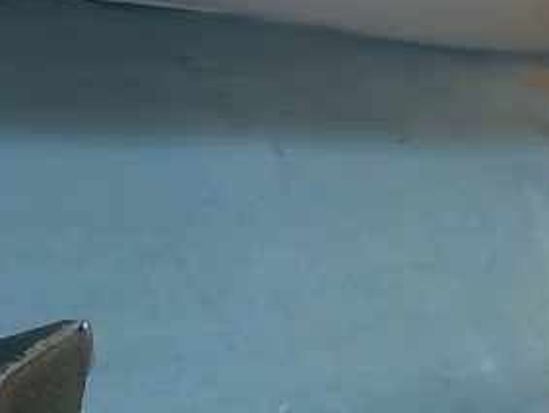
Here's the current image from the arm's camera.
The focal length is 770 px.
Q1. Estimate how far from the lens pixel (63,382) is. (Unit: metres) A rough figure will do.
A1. 0.09 m

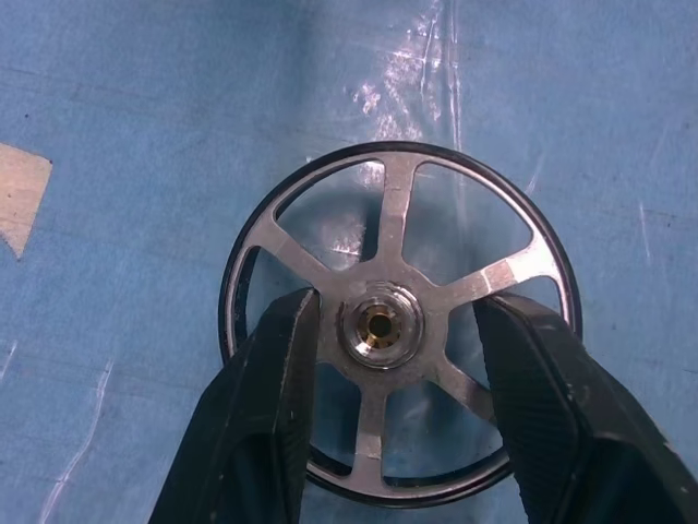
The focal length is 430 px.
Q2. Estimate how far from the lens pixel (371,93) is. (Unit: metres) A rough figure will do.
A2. 0.13 m

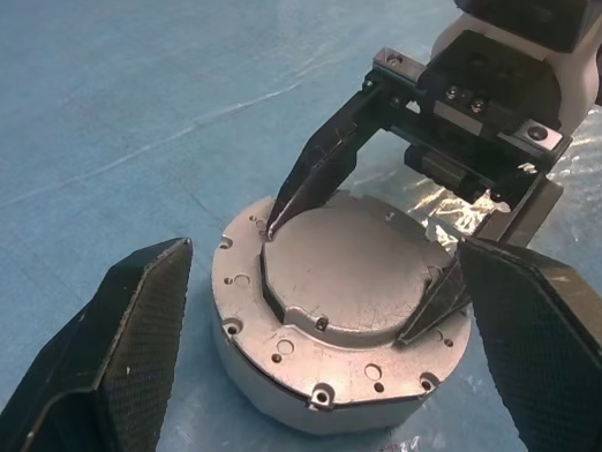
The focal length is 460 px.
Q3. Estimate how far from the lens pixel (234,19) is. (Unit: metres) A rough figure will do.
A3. 0.36 m

